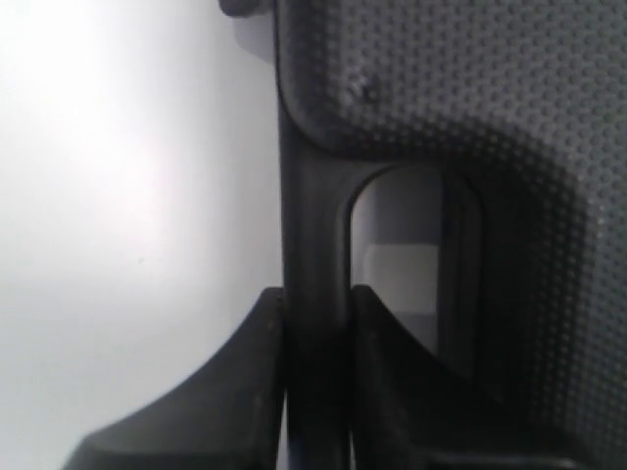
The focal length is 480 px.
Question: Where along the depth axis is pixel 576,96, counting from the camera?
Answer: approx. 7.0cm

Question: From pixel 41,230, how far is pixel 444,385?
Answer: approx. 10.9cm

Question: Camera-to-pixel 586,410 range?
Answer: approx. 8.1cm

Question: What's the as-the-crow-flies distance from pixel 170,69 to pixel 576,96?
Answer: approx. 9.0cm

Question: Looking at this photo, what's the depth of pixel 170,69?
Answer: approx. 12.0cm

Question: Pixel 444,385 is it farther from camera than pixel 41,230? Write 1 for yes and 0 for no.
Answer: 0

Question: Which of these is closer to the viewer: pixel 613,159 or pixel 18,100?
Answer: pixel 613,159

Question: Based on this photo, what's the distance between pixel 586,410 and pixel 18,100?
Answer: approx. 14.0cm

